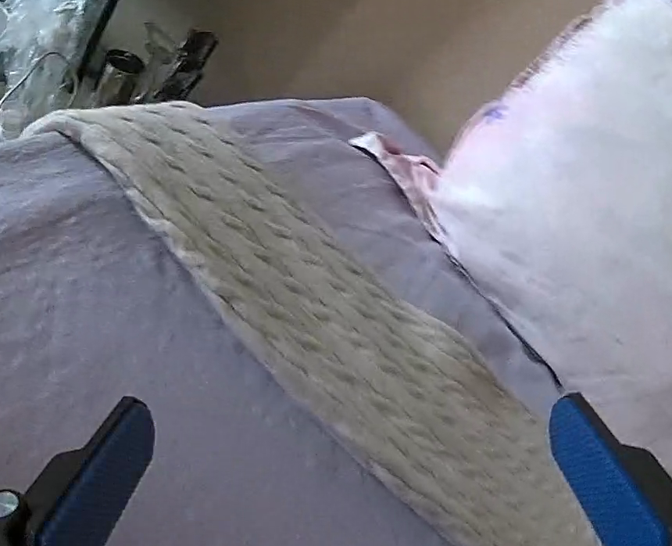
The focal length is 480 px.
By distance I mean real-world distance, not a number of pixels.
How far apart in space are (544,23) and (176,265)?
406 millimetres

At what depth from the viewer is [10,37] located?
0.39m

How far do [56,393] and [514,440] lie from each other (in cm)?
22.5

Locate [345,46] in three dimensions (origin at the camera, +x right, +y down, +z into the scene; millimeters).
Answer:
(9, -248, 486)

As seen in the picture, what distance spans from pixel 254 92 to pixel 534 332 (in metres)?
0.43

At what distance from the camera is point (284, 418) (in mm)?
167

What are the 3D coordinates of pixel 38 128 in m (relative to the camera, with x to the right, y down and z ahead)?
(-0.128, -0.061, 0.172)

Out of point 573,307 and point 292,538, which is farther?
point 573,307

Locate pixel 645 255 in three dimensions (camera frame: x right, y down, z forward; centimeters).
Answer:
(19.8, -1.1, 26.3)

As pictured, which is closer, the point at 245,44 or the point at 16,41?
the point at 16,41

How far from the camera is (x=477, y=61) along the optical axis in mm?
428

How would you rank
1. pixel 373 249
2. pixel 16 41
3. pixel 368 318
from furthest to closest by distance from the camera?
pixel 16 41 > pixel 373 249 > pixel 368 318

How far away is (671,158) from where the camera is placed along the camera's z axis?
25.8cm

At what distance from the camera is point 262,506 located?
14.0 centimetres

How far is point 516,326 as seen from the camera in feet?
1.03

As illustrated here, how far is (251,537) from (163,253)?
0.351ft

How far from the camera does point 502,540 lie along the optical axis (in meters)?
0.18

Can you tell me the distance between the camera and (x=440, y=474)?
18.7cm

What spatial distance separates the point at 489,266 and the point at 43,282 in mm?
267

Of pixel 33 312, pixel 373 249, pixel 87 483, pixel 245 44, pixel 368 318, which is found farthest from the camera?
pixel 245 44

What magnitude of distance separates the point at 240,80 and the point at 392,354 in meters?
0.46

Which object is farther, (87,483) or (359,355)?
(359,355)

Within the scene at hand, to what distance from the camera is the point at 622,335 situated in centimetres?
27.5
